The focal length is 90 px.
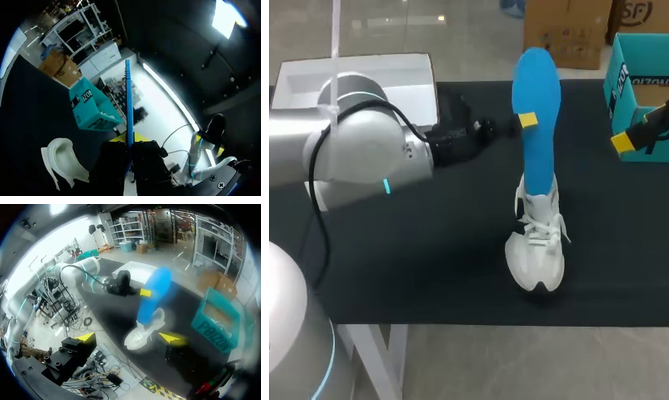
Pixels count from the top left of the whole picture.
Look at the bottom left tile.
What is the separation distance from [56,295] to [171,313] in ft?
8.20

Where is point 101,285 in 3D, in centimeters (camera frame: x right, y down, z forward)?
(-12.1, -8.0, 37.7)

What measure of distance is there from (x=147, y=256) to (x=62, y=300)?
314.2 centimetres

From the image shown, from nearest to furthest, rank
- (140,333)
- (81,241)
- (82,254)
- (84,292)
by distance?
(140,333) → (84,292) → (82,254) → (81,241)

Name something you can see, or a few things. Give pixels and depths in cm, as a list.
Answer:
- shoe (142,330): 38.7 cm

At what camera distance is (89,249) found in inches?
139.20

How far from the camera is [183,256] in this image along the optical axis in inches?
100.70

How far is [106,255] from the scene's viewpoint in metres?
3.74

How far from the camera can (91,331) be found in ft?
4.55

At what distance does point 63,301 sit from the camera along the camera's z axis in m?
1.89

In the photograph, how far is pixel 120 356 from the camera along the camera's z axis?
1.02 metres

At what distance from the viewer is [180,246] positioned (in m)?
3.37

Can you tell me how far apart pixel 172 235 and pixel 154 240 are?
211.5 cm

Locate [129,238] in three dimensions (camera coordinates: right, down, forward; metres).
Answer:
(0.063, -3.075, 3.318)

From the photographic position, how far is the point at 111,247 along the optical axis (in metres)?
4.38

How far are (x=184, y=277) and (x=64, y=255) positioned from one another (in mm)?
4514

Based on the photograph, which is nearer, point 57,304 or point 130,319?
point 130,319

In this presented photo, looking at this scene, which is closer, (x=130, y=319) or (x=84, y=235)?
(x=130, y=319)
